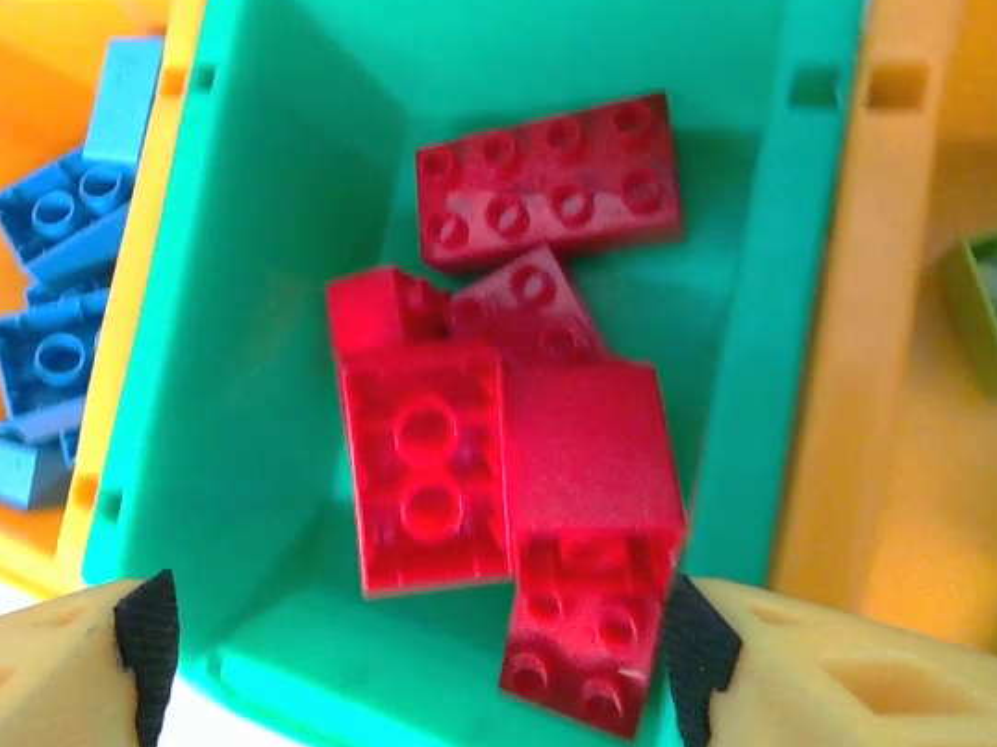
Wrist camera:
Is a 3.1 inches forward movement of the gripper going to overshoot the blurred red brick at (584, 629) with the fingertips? yep
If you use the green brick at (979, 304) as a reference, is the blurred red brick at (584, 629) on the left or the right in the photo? left
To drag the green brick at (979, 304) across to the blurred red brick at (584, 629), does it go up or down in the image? down
